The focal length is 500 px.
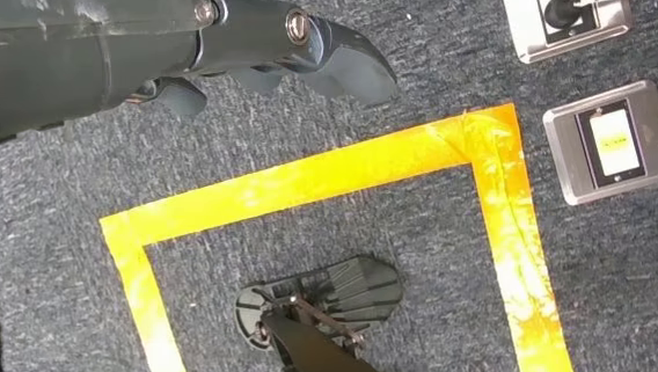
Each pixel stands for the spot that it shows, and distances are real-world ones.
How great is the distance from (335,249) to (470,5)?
141mm

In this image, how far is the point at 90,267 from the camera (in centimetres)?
29.1

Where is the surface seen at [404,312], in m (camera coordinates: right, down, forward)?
(0.040, 0.069, 0.275)

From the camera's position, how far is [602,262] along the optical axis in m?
0.26

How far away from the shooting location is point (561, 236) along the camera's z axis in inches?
10.44

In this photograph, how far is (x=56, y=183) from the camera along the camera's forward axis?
0.29 meters

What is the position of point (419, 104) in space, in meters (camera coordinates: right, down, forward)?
(0.046, -0.041, 0.267)

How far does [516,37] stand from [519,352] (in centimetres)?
16.0

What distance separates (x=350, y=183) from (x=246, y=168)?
5.9cm

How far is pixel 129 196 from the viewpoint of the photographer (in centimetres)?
28.6

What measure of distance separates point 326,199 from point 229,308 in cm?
8.5

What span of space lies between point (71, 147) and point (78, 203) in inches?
1.34

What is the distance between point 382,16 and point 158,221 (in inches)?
6.60

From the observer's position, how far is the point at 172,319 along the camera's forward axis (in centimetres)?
28.8

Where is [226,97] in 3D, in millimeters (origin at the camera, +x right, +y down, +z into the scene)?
(-58, -49, 276)

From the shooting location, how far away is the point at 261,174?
0.911 feet

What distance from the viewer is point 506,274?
26.9 cm

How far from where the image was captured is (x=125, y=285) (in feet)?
0.95
